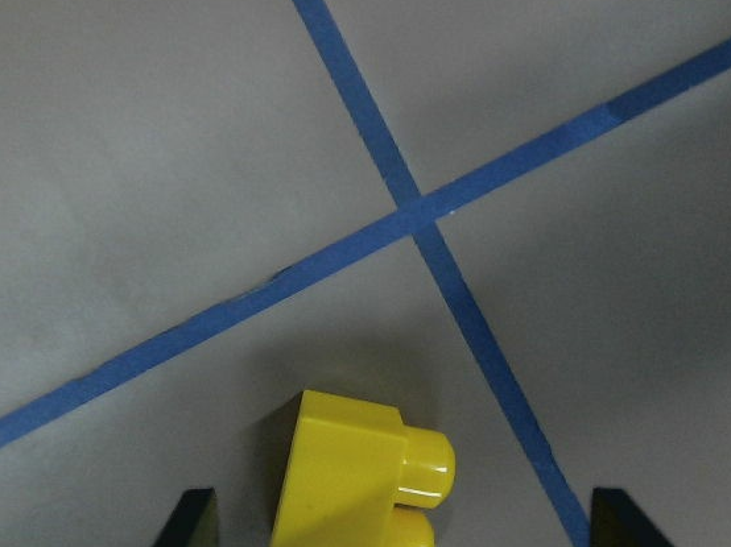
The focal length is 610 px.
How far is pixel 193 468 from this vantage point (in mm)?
234

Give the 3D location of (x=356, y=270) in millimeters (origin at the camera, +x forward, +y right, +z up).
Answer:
(228, -3, 1)

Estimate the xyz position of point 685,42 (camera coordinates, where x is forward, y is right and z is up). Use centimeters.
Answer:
(22.4, 11.7, 8.4)

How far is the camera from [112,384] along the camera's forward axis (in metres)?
0.23

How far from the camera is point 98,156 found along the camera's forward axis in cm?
21.9

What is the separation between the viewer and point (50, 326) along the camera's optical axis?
0.23 meters

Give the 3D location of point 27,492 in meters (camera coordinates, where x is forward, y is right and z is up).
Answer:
(0.232, -0.129, -0.084)

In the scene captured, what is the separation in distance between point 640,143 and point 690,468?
13.0 cm

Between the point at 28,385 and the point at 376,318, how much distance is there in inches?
5.21

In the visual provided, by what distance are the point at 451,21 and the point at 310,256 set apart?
0.10m

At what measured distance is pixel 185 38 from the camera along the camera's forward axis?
216 mm

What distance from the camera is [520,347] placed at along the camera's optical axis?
0.23m

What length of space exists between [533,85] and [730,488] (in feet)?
0.59

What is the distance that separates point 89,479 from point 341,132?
0.532 ft

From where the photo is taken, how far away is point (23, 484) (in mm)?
231

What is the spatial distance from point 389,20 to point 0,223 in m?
0.16

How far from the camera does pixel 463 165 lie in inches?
8.87

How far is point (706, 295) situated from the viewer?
23.5cm
